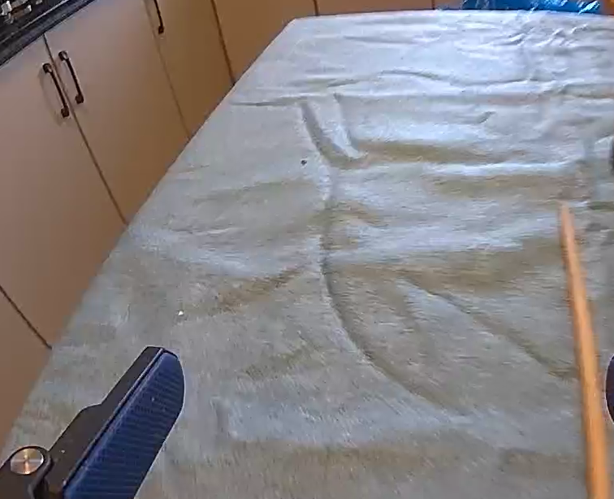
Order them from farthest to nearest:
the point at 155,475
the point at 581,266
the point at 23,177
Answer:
the point at 23,177
the point at 581,266
the point at 155,475

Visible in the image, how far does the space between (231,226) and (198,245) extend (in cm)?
2.5

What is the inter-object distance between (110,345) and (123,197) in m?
1.036

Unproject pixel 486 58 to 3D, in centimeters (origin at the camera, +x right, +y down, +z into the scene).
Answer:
(17.2, -18.7, 44.1)

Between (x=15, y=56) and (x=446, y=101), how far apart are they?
86.8 centimetres

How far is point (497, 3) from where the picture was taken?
82.7cm

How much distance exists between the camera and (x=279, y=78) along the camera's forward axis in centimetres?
47.9

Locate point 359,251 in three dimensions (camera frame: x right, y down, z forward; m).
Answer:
(0.030, 0.001, 0.286)

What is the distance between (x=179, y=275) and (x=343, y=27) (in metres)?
0.402

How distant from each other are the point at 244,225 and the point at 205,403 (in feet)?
0.419

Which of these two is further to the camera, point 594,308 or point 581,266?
point 581,266

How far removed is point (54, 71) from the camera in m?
0.929

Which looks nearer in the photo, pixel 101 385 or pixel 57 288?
pixel 101 385

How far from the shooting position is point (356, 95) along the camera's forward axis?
0.426 meters

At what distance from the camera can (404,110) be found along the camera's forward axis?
0.392m

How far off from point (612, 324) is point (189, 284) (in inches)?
9.23

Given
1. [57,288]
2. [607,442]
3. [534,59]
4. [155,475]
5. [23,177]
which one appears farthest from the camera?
[57,288]

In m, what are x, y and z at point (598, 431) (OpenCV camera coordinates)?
(0.120, 0.081, 0.178)

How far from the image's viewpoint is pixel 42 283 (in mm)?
965

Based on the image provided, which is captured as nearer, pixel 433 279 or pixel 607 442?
pixel 607 442

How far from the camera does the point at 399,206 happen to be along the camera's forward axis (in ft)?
1.013

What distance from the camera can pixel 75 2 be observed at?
957 millimetres

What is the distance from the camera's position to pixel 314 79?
46.3cm
